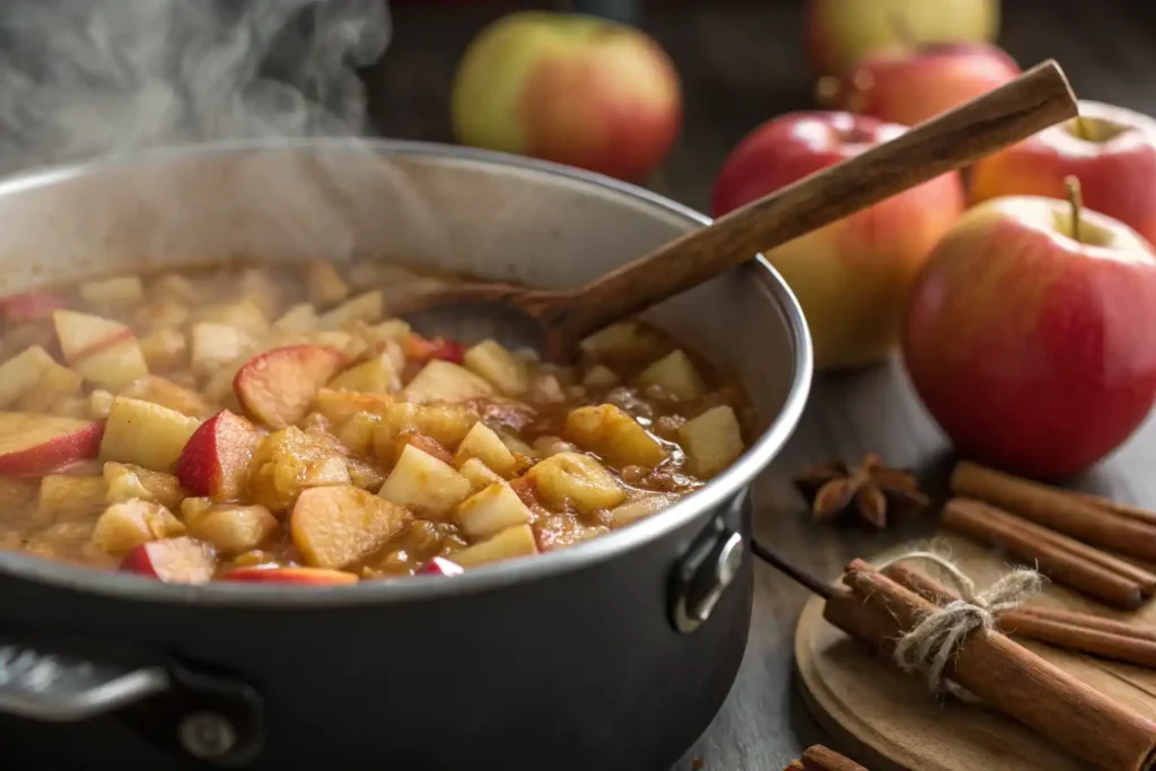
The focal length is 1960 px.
Say the depth of the caramelized apple piece at (290, 576). (in cm) Leave out the unit.
=> 45.4
Say the depth of the wooden spoon. (in cm) Leave out the unit.
=> 53.3
Say the depth of the cinnamon stick at (1042, 554). (in cm) Leave out the unit.
=> 56.3
Say the depth of the whole red apple at (846, 248). (in cm) Leave out the unit.
=> 64.6
